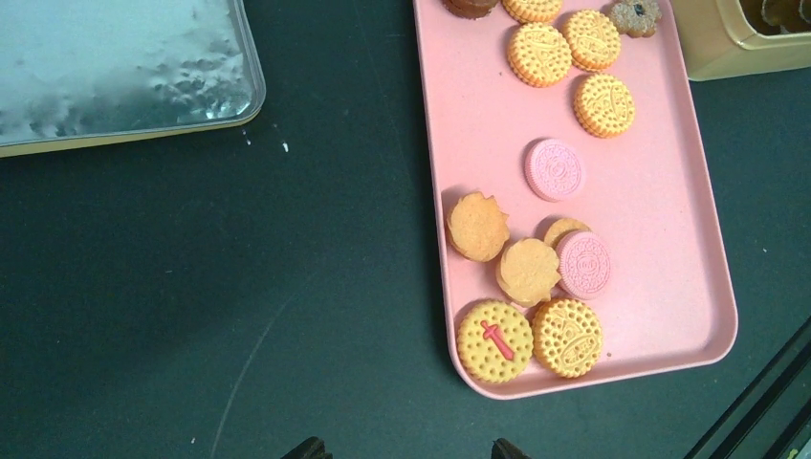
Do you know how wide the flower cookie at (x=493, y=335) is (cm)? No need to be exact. 5 centimeters, roughly.
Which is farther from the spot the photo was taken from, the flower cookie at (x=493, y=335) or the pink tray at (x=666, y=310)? That would be the pink tray.
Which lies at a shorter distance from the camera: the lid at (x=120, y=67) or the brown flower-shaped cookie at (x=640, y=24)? The lid sits closer.
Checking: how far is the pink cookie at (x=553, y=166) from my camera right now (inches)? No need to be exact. 11 inches.
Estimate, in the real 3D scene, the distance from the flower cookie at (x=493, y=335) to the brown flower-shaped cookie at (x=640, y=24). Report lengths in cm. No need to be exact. Just about 27 centimeters.
